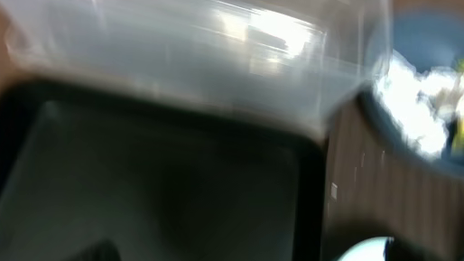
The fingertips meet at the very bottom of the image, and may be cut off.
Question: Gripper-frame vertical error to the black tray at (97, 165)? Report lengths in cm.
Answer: Down by 5.3 cm

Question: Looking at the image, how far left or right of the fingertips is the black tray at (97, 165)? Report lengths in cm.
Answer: Left by 13.4 cm

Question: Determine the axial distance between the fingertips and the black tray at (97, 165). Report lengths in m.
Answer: 0.153 m

